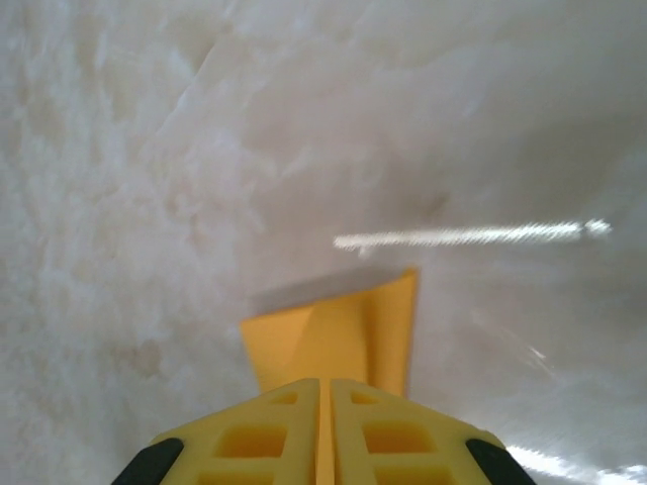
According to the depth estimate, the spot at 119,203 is 0.26 m from the camera.
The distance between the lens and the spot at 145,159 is 0.24 m.
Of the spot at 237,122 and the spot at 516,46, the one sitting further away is the spot at 237,122.
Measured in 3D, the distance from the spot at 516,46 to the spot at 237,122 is 0.12 m.
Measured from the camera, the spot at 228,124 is 0.19 m away.
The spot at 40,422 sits 0.42 m from the camera.
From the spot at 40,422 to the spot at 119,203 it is 0.32 m.
